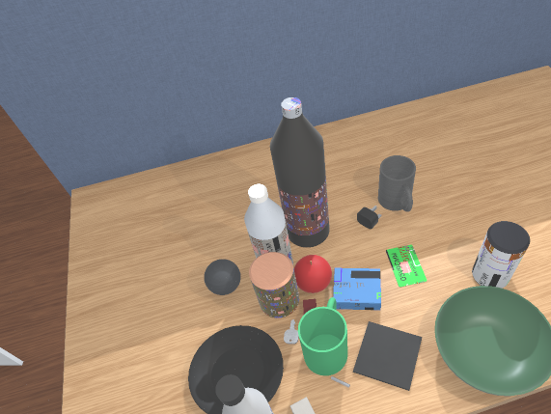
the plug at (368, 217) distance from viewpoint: 86.0 cm
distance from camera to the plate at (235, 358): 74.2 cm
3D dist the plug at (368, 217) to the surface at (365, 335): 23.8 cm
